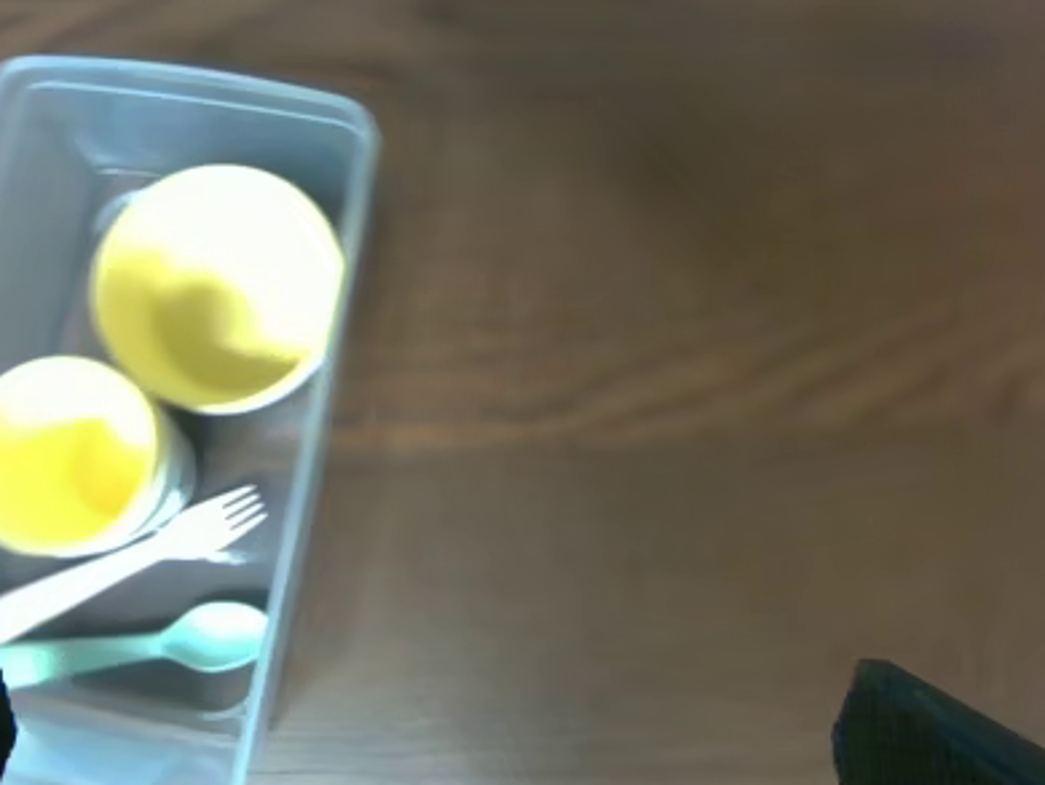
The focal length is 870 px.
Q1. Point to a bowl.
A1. column 218, row 285

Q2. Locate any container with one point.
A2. column 121, row 746

